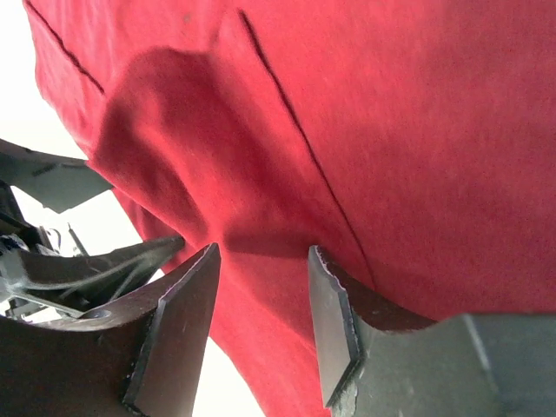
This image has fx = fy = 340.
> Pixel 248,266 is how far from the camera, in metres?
0.184 metres
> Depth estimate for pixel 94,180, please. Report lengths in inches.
11.2 inches
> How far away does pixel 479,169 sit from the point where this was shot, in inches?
4.0 inches
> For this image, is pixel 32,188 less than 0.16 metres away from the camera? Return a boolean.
false
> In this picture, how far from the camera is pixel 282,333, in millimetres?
200 millimetres
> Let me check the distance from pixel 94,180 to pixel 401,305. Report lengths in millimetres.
260 millimetres
